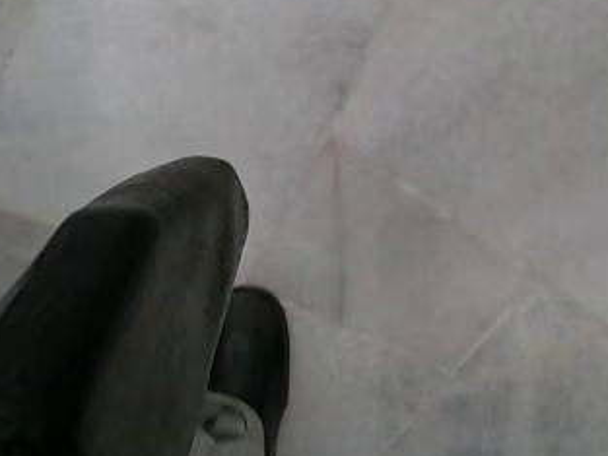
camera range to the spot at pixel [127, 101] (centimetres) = 66
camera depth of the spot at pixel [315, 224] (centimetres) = 66
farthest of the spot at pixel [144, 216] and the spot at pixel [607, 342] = spot at pixel [607, 342]
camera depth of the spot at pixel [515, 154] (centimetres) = 65
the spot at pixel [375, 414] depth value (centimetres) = 67
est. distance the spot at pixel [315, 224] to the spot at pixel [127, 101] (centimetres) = 19
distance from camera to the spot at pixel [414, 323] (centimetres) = 66
